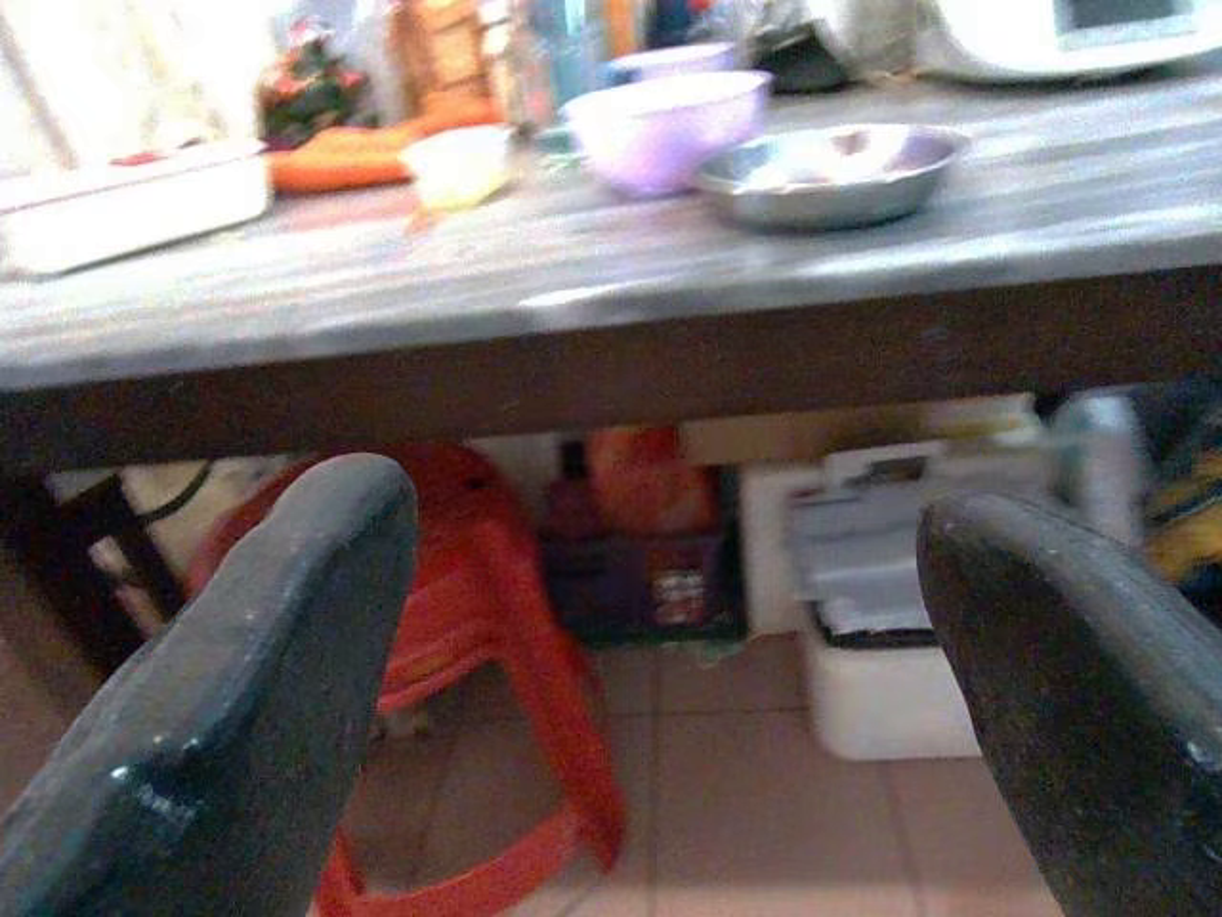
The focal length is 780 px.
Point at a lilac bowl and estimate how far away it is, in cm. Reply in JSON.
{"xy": [652, 132], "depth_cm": 50.8}
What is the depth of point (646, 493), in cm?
103.7
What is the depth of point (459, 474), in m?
0.767
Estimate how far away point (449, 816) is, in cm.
89.6
